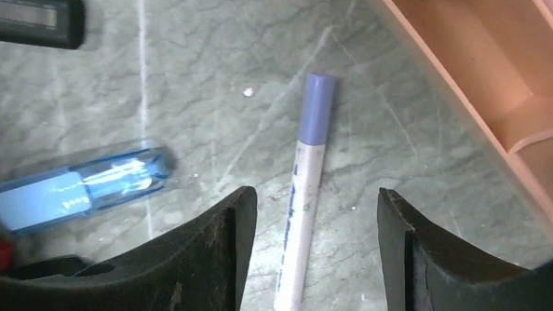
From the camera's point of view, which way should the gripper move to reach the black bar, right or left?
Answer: left
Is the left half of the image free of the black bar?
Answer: no
